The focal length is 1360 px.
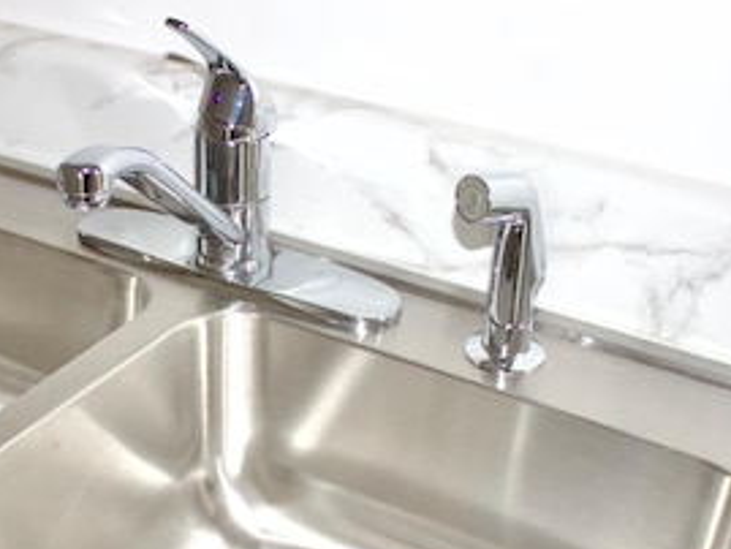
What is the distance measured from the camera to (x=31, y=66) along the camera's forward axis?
1128mm

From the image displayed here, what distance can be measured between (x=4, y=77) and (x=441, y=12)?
0.39 metres

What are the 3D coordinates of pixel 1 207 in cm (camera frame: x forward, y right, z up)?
(108, -29, 5)

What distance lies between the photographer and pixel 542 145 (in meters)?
0.97

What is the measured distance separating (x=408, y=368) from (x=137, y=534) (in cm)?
22

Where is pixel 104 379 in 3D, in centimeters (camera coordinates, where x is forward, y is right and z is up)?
(88, -17, -7)

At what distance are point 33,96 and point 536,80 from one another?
43 cm

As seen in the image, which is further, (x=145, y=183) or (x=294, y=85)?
(x=294, y=85)

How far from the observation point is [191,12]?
1079 millimetres

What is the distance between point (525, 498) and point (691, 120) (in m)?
0.27

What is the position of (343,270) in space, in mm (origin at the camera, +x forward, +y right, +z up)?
(994, -16, 3)

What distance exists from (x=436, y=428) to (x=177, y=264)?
0.22 m

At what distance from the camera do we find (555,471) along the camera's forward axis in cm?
90

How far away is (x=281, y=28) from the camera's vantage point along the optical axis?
1.05 metres

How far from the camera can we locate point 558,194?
0.95m

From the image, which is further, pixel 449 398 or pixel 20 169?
pixel 20 169

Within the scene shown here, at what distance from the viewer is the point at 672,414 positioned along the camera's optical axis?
88 cm

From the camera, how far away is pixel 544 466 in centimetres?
90

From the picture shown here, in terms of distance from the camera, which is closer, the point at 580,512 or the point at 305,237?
the point at 580,512

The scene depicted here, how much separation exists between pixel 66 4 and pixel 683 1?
0.50 meters

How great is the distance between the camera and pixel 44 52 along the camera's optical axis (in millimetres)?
1121
